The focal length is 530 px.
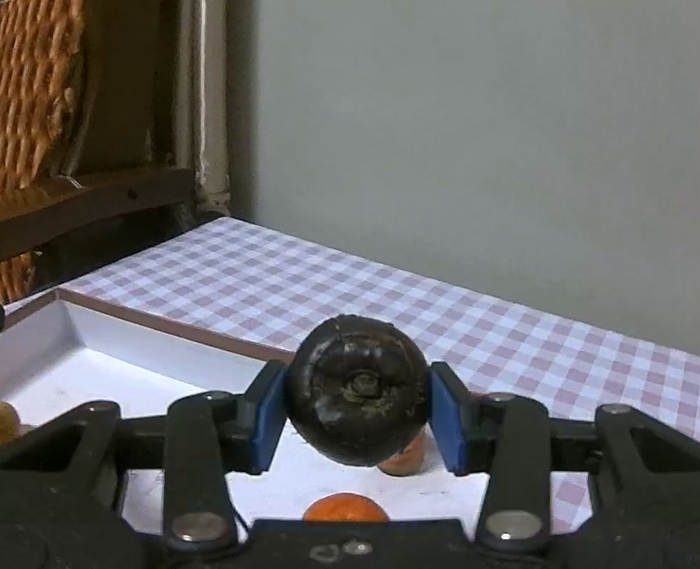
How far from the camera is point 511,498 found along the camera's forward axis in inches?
2.55

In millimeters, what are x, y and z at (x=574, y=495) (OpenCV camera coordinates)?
(121, 117, 257)

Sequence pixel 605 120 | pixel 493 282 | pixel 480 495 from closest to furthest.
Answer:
pixel 480 495 < pixel 605 120 < pixel 493 282

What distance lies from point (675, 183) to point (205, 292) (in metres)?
0.43

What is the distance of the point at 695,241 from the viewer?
0.39 metres

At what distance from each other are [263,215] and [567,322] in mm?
424

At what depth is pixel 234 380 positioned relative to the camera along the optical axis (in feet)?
1.07

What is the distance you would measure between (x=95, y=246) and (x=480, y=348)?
43.8 centimetres

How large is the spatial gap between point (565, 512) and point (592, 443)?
0.662ft

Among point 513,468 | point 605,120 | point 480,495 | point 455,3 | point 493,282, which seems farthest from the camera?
point 493,282

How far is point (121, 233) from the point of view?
0.60m

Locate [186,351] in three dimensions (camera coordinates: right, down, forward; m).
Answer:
(-0.105, 0.044, 0.332)

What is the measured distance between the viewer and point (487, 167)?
495 mm

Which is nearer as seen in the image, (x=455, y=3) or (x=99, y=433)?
(x=99, y=433)

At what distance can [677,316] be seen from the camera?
0.42 m

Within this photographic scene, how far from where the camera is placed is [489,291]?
0.54 m

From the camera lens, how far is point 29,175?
578 millimetres

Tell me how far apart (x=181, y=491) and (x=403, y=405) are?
7.3 cm

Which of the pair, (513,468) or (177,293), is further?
(177,293)

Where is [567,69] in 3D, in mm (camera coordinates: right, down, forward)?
(193, -187, 415)

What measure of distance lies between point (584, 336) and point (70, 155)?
0.58 meters

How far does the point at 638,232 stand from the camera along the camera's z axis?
1.387 ft

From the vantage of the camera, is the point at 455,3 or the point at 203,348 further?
the point at 455,3
